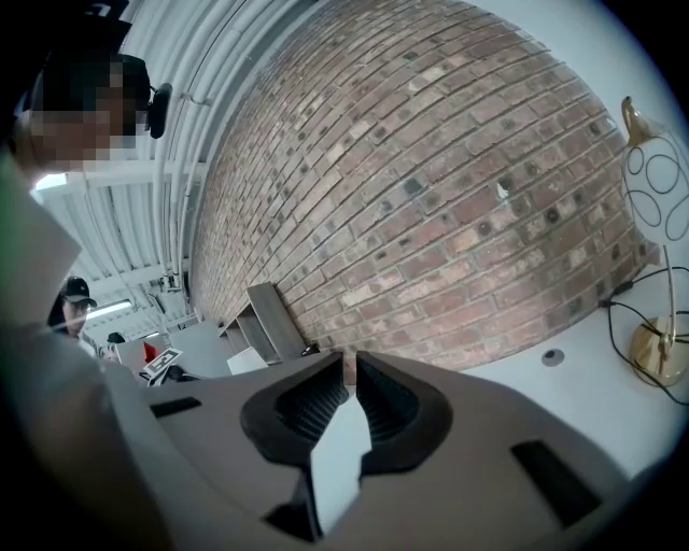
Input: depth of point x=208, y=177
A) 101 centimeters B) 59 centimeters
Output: A
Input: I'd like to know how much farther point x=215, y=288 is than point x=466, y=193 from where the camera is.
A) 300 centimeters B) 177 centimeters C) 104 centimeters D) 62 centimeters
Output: C
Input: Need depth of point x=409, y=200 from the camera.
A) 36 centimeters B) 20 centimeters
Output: A
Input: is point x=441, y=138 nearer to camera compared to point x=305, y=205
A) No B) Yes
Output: B
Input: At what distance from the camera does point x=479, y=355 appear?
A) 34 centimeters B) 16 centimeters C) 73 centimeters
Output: A
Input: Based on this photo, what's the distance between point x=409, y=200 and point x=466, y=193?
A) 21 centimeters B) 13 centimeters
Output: B
